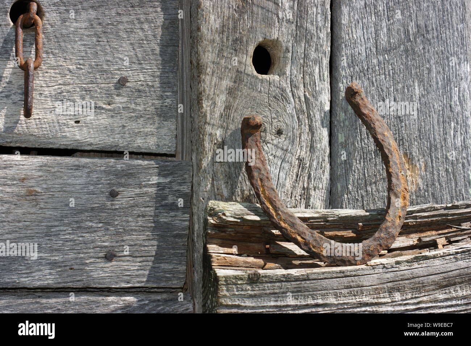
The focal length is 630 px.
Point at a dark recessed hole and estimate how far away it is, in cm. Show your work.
Location: (261, 60)
Opposite edges: (259, 45), (263, 74)
Size in pixels = sqrt((263 - 259)^2 + (74 - 45)^2) = 29 px
Real size ≈ 2.3 cm
Depth = focal length * real size / size in pixels = 630 * 2.3 / 29 = 50.0 cm
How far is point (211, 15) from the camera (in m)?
0.452
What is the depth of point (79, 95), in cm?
45.5
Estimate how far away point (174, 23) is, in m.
0.469
